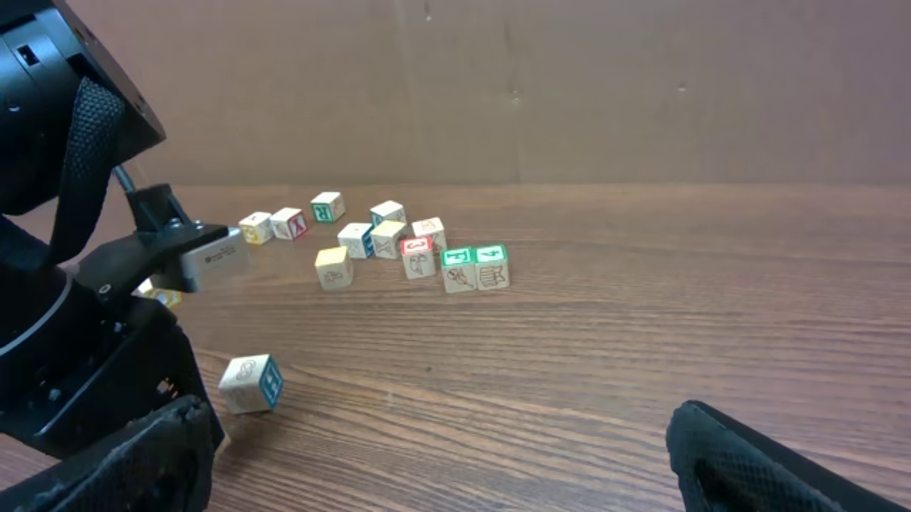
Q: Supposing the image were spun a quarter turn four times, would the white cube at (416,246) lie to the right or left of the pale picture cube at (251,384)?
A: Right
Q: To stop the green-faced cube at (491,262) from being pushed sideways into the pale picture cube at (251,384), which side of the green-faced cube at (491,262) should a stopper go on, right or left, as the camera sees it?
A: Left
